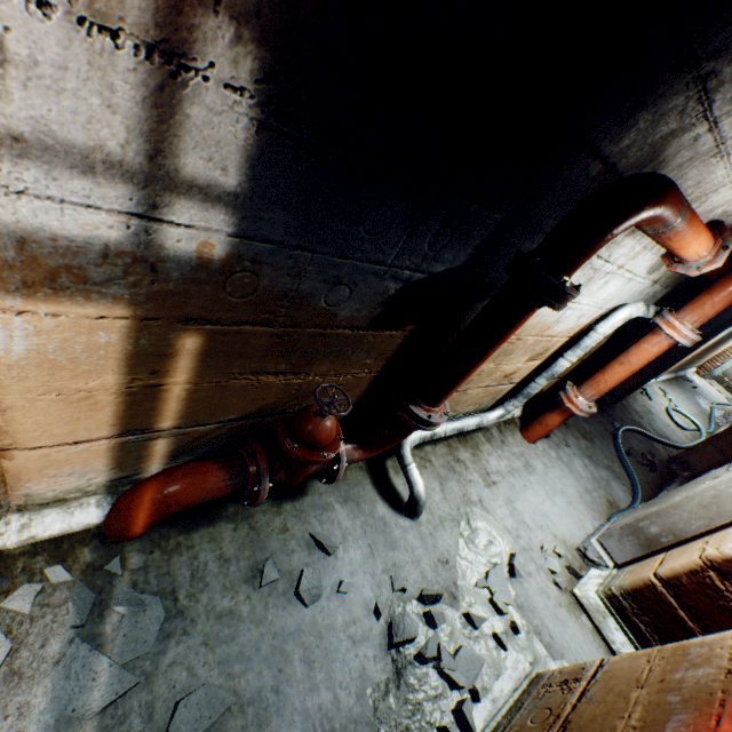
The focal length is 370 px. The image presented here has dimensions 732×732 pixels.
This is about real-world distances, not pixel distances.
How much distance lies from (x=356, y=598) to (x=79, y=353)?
1.88 metres

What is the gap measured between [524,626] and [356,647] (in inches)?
51.5

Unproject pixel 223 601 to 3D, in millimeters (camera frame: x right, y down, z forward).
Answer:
(-696, 1150, 1790)

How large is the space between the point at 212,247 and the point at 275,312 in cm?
35

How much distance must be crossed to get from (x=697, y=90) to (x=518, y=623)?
2904 millimetres

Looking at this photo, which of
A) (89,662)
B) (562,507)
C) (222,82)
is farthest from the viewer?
(562,507)

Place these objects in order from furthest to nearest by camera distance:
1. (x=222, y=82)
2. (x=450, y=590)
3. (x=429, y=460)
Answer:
(x=429, y=460), (x=450, y=590), (x=222, y=82)

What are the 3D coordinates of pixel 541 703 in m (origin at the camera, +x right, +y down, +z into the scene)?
(0.86, 1.65, 1.79)

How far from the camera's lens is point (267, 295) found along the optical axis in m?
1.25

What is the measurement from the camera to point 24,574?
59.9 inches

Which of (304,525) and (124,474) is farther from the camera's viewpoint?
(304,525)

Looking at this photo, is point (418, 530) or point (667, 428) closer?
point (418, 530)

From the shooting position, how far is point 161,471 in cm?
177

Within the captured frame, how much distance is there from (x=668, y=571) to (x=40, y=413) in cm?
365

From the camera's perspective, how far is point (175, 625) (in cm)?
164

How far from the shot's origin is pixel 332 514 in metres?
2.38

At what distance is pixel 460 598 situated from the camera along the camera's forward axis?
2418 millimetres

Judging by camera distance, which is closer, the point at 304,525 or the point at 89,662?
the point at 89,662

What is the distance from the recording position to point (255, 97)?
0.80 meters

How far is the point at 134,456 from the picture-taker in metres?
1.62

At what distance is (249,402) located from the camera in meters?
1.70

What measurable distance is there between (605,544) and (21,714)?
3.80m

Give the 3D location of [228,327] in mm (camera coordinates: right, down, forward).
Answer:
(-481, -134, 1278)
